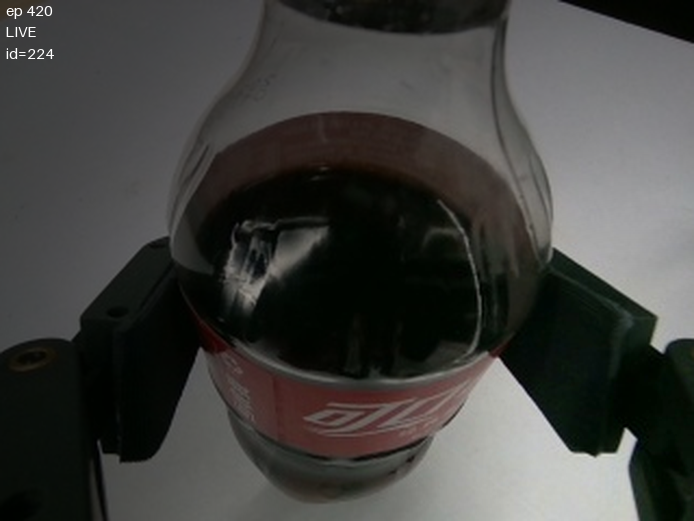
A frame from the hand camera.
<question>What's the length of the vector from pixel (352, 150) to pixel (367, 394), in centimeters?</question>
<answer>3.7</answer>
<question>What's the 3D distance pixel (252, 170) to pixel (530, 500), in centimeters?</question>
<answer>17.7</answer>
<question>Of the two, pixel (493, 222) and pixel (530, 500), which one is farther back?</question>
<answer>pixel (530, 500)</answer>
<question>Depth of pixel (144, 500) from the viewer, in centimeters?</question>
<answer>17.0</answer>
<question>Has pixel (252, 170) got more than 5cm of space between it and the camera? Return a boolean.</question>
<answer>true</answer>
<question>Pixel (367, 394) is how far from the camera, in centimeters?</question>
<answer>7.1</answer>
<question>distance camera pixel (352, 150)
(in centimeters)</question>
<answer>7.1</answer>
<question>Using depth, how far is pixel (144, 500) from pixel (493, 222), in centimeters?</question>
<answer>16.7</answer>
